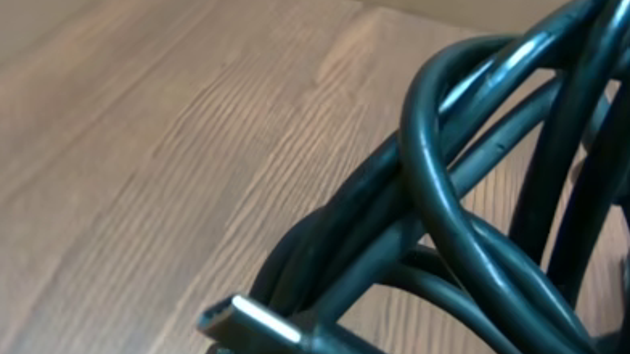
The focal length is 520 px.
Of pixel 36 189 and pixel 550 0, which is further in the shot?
pixel 550 0

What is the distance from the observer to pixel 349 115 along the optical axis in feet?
2.141

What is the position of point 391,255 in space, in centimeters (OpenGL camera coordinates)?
(1.3, -1.3, -9.0)

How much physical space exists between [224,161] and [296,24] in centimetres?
31.9

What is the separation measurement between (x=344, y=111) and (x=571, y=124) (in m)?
0.571

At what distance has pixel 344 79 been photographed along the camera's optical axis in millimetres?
706

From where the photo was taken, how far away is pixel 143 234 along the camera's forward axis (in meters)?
0.483

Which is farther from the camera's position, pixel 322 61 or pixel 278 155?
pixel 322 61

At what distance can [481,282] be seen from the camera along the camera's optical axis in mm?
81

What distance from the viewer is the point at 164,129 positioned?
1.940ft

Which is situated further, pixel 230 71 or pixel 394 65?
pixel 394 65

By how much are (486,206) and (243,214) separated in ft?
0.838

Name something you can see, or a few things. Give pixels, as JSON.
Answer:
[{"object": "silver-tipped plug", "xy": [241, 324]}]

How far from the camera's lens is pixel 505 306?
0.264ft

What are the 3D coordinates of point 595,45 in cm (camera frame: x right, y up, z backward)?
(4.4, 2.1, -8.7)

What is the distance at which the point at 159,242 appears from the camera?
0.479 m

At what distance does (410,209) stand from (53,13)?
0.763m

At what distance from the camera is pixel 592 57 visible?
0.286 ft
